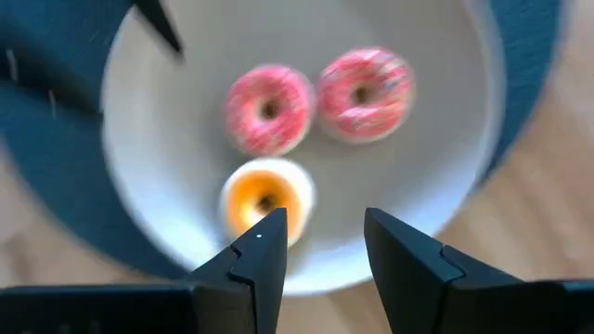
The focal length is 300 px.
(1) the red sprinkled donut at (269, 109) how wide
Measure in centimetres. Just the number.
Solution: 4.7
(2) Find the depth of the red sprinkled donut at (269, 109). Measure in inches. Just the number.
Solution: 6.5
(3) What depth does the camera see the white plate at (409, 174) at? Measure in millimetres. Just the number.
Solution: 160
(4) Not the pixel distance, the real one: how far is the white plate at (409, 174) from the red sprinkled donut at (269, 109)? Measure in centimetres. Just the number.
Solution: 8.4
